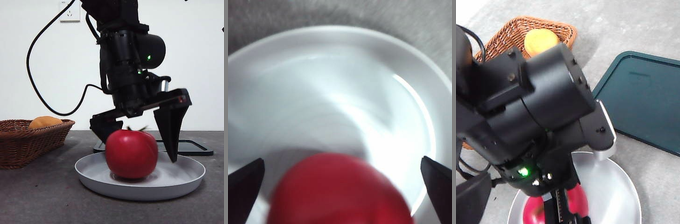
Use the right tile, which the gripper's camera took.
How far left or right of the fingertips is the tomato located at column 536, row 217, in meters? Left 0.059 m.
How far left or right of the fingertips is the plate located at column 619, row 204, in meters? Right 0.043 m.
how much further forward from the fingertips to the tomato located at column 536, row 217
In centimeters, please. Roughly 13.6 cm.
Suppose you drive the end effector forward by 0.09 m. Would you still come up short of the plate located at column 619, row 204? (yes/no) Yes.
